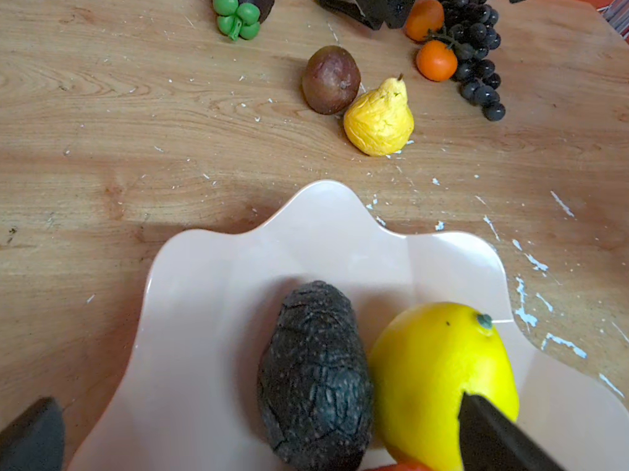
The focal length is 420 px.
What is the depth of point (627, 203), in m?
0.428
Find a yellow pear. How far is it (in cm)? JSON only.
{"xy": [379, 122], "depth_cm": 33.2}
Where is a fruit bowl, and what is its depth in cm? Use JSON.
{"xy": [201, 337], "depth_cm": 20.6}
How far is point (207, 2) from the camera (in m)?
0.428
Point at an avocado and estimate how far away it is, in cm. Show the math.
Position in the image: (316, 381)
Edge pixels: (257, 397), (369, 371)
Apparent size = sqrt((369 - 257)^2 + (397 - 371)^2) = 115 px
True size: about 5.2 cm
Distance = focal length * true size / apparent size = 420 * 5.2 / 115 = 19.0 cm
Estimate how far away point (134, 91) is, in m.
0.332
